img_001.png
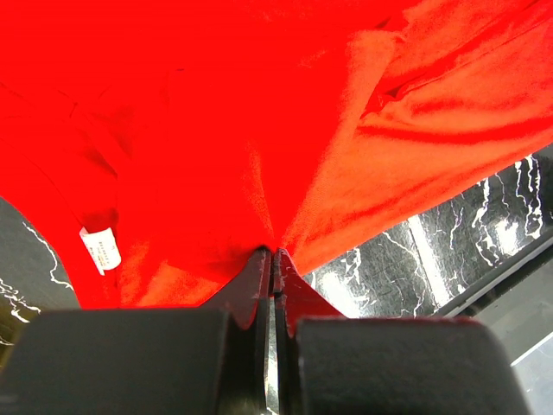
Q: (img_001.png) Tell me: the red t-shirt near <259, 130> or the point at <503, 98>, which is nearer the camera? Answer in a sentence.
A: For the red t-shirt near <259, 130> versus the point at <503, 98>, closer to the camera is the red t-shirt near <259, 130>.
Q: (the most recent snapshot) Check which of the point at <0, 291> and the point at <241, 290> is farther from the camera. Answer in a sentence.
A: Comparing the point at <241, 290> and the point at <0, 291>, the more distant object is the point at <0, 291>.
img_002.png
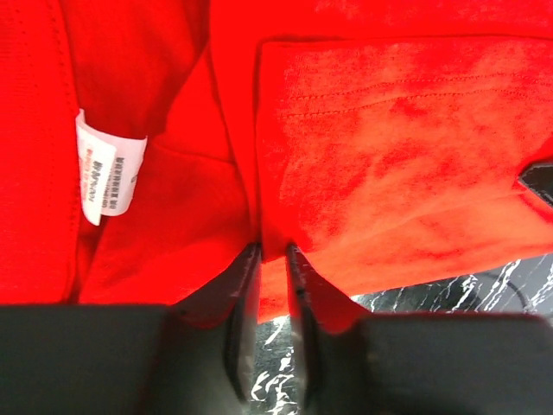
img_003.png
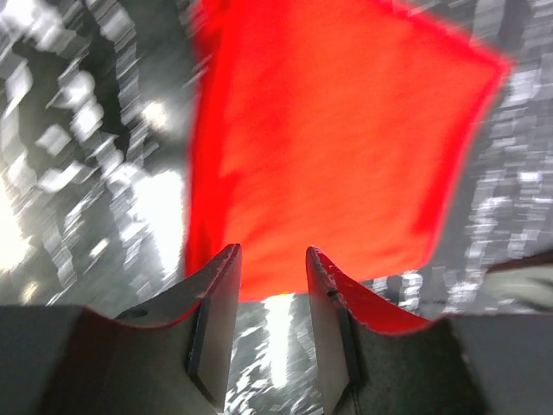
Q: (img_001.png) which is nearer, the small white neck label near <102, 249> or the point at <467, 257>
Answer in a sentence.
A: In the depth comparison of the small white neck label near <102, 249> and the point at <467, 257>, the closer one is the small white neck label near <102, 249>.
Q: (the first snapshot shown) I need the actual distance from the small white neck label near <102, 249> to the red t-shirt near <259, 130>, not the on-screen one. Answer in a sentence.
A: The straight-line distance between the small white neck label near <102, 249> and the red t-shirt near <259, 130> is 0.118 metres.
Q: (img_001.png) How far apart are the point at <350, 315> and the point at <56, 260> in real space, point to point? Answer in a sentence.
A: The segment joining the point at <350, 315> and the point at <56, 260> has a length of 0.242 metres.
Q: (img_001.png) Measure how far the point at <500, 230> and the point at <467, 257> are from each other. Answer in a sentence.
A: distance from the point at <500, 230> to the point at <467, 257> is roughly 0.045 metres
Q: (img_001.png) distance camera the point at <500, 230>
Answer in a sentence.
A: The range from the camera to the point at <500, 230> is 0.342 metres.
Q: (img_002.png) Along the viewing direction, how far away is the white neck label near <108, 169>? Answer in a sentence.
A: Along the camera's viewing axis, the white neck label near <108, 169> is 0.091 metres out.
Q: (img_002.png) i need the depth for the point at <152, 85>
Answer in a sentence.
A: Measured from the camera, the point at <152, 85> is 0.101 metres away.
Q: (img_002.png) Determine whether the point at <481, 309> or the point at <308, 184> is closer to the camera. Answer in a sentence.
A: Checking the point at <481, 309> against the point at <308, 184>, the one with less depth is the point at <308, 184>.
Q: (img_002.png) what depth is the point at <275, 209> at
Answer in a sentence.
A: From the lens, the point at <275, 209> is about 0.134 metres away.
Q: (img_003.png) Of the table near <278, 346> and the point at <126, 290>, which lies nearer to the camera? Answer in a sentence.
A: The table near <278, 346> and the point at <126, 290> differ in depth, and the closer of them is the point at <126, 290>.
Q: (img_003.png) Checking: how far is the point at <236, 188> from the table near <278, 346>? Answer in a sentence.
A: The actual distance between the point at <236, 188> and the table near <278, 346> is close to 0.181 metres.
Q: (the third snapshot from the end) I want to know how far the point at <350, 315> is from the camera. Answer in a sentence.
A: From the lens, the point at <350, 315> is about 0.314 metres away.
